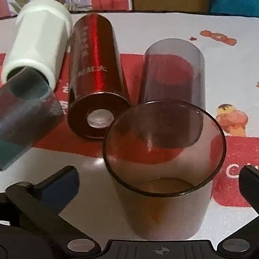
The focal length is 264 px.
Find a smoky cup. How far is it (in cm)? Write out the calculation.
Pixel: (173, 75)
Edge pixels: (142, 69), (204, 75)
Size in pixels = sqrt((204 - 142)^2 + (75 - 69)^2) = 62 px
Actual size: about 6.0 cm
Distance = focal length * actual size / size in pixels = 264 * 6.0 / 62 = 25.5 cm
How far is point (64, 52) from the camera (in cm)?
33.2
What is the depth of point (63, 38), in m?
0.332
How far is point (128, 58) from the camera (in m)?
0.363
